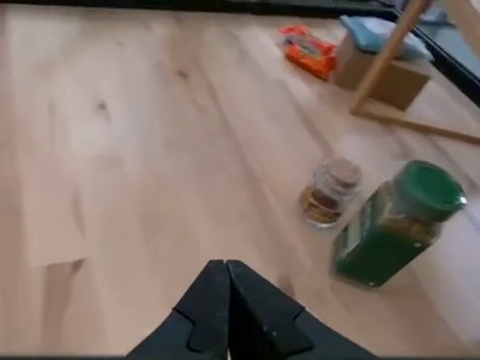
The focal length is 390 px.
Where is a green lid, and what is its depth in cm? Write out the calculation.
Position in the image: (429, 191)
Opposite edges: (402, 168), (450, 215)
Span in the image = √((450 - 402)² + (215 - 168)²) = 67 px
True span ≈ 4.2 cm
Distance = focal length · true span / span in the image = 390 · 4.2 / 67 = 24.4 cm
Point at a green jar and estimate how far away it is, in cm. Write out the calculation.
Position in the image: (391, 229)
Opposite edges: (343, 278), (448, 172)
Span in the image = √((448 - 343)² + (278 - 172)²) = 149 px
True span ≈ 10.9 cm
Distance = focal length · true span / span in the image = 390 · 10.9 / 149 = 28.5 cm
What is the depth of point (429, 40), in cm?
63.7
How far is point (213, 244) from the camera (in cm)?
32.3
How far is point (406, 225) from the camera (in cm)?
26.3
